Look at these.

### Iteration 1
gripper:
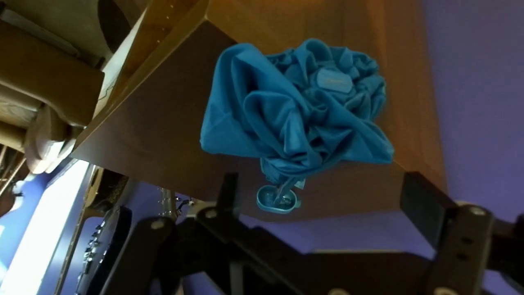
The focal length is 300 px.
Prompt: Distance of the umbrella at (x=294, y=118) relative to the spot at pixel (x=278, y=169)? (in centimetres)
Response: The distance is about 6.2 cm.

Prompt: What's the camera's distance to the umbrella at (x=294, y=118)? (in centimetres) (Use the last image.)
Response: Estimated at 16.4 cm.


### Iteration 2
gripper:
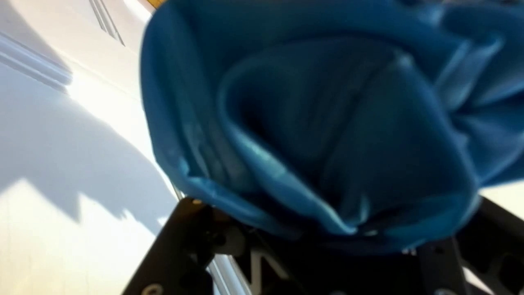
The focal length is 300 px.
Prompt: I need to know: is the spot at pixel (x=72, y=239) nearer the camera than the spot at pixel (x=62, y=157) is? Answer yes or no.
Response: Yes.

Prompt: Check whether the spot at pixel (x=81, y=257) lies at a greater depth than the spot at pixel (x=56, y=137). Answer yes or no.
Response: No.

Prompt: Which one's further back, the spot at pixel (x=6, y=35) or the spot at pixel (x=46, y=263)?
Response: I think the spot at pixel (x=6, y=35).


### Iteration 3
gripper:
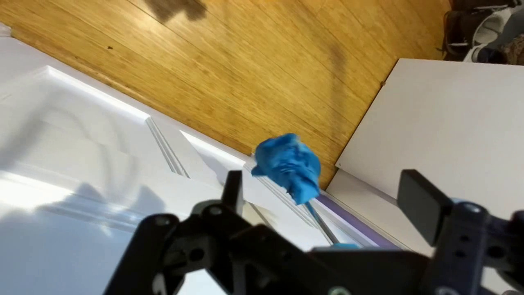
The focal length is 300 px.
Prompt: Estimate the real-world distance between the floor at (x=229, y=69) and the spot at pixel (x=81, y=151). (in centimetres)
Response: It comes to 95.2 cm.

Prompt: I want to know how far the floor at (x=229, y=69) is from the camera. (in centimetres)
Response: It's about 126.9 cm away.

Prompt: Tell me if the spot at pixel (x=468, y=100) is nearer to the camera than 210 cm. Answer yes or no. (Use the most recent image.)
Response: Yes.

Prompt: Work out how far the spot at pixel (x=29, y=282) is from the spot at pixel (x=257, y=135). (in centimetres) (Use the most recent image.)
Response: Somewhere around 126.5 cm.

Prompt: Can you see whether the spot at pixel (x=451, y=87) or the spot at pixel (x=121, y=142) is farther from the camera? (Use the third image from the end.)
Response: My answer is the spot at pixel (x=451, y=87).

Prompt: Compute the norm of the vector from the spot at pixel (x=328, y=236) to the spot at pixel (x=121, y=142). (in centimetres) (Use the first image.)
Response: Roughly 37.0 cm.

